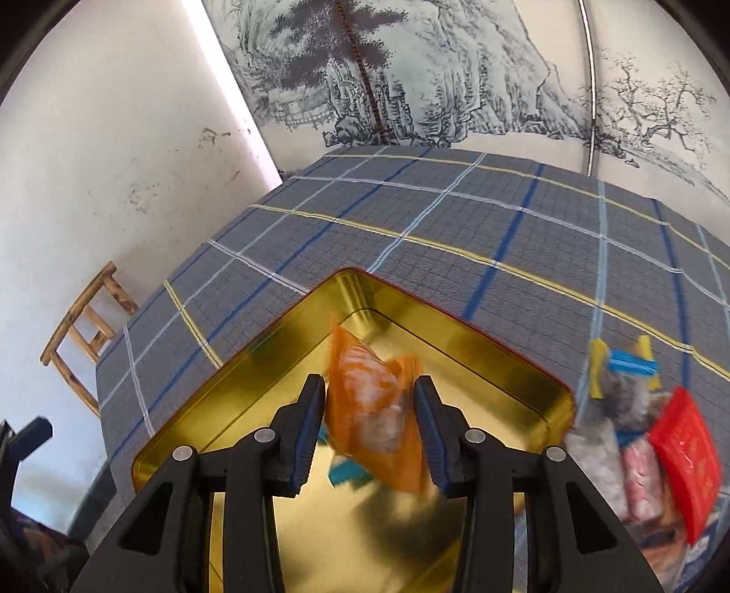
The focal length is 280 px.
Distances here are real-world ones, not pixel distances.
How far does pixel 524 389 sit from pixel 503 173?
1.124ft

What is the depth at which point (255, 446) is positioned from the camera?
0.07 meters

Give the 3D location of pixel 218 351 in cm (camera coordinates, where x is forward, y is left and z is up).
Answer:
(25.0, 14.7, -4.2)

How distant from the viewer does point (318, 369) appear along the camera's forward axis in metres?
0.21

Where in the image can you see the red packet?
[687,461]

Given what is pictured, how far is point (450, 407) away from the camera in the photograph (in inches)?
3.56

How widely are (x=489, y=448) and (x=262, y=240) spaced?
38.1cm

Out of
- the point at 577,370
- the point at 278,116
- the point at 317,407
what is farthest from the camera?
the point at 278,116

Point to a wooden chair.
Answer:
(84, 329)

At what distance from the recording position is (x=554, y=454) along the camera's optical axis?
0.201 feet

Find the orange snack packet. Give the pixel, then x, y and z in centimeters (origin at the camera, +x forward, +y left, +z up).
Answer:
[376, 418], at (10.8, -0.4, -4.4)

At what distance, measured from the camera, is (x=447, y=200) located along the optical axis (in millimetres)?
321

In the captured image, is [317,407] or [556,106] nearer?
[317,407]

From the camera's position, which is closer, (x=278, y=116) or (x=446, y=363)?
(x=446, y=363)

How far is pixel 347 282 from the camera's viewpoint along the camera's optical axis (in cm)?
20.2

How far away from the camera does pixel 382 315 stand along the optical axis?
0.22 meters

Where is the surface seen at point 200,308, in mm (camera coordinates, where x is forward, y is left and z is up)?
(306, 205, 1)

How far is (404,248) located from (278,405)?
0.19 metres

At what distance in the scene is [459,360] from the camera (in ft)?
0.58

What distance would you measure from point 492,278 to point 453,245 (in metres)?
0.06
